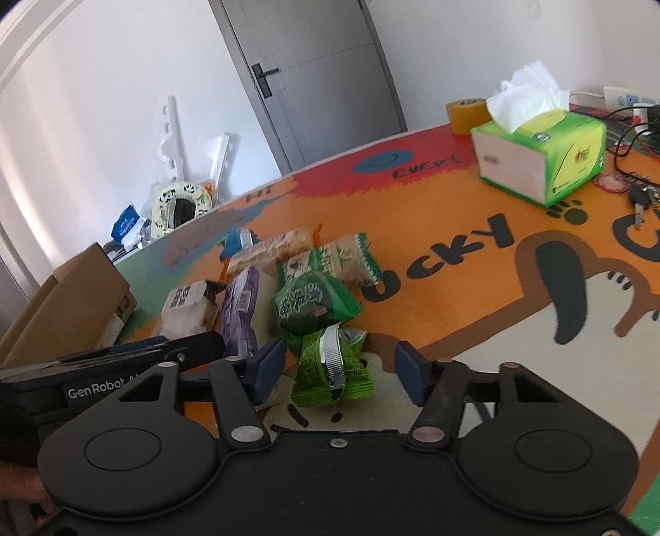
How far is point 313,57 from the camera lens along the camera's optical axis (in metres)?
1.531

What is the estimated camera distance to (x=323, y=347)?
0.147 meters

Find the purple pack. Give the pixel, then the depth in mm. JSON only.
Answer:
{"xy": [241, 313], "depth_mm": 189}

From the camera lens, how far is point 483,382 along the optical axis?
0.083 meters

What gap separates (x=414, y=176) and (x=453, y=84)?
1.028 m

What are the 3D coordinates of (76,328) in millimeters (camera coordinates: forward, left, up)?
(228, 271, -58)

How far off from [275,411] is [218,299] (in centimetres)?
12.5

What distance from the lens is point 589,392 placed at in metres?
0.107

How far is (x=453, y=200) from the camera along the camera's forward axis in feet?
0.950

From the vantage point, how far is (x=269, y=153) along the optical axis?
181.2 cm

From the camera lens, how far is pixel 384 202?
0.332 m

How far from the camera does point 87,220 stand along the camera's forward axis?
5.724 feet

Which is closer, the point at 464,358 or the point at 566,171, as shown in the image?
the point at 464,358

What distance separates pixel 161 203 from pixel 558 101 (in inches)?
69.86

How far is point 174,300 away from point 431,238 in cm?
23.3

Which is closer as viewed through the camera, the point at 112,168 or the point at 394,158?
the point at 394,158

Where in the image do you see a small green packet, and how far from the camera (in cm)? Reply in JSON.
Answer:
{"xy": [332, 371], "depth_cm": 14.0}

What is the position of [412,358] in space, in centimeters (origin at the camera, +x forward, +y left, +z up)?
(10.7, -2.6, -3.1)

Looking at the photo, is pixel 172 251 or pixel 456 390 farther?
pixel 172 251
